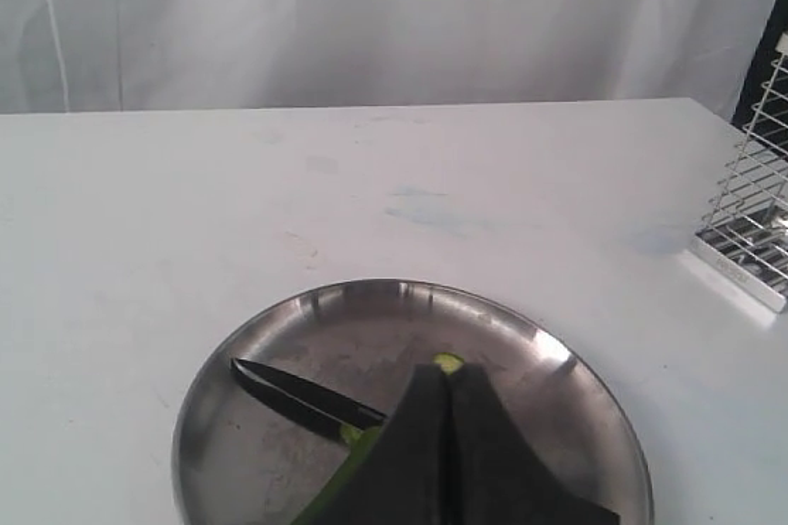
Suppose the robot wants the plate at (248, 467) to leave its view as fast as possible. Should it rotate the camera left or right? -> right
Pushed sideways the long way to the frame's border, which border does the plate at (248, 467) hit, right or left? -> right
